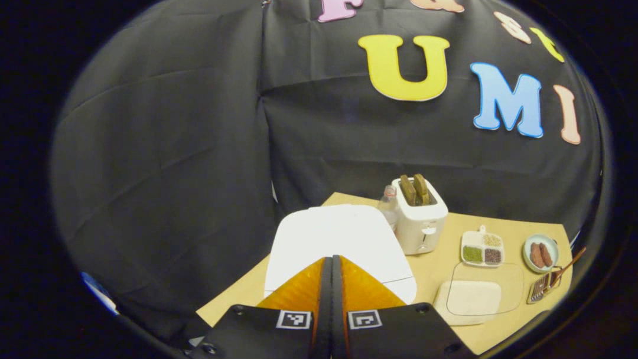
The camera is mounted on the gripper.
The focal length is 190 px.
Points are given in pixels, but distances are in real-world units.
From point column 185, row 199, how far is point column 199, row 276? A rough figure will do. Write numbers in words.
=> Forty-four centimetres.
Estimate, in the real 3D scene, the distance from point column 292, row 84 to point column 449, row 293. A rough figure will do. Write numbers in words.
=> One hundred ten centimetres.
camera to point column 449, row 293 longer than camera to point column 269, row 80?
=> No.
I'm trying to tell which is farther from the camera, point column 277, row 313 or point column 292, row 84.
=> Point column 292, row 84.
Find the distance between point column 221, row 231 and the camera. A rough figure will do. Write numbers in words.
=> Eighty centimetres.
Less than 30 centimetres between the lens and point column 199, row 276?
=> No.
